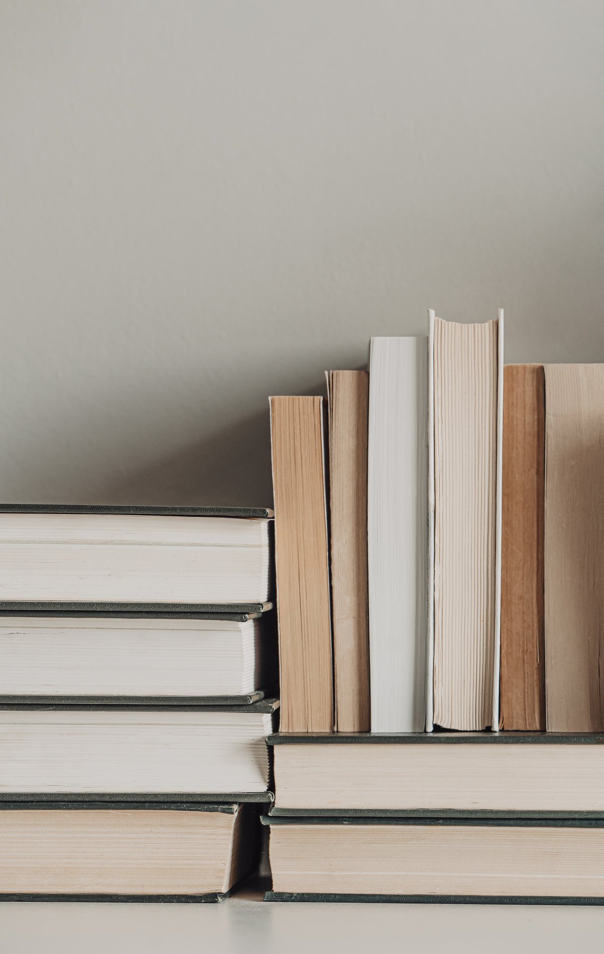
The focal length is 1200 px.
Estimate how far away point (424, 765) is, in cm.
59.4
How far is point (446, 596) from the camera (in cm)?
61.1
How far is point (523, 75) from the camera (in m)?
0.732
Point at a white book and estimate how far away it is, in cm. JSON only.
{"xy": [466, 524], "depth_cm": 61.3}
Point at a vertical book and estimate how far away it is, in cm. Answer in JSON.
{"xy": [396, 532], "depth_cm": 61.7}
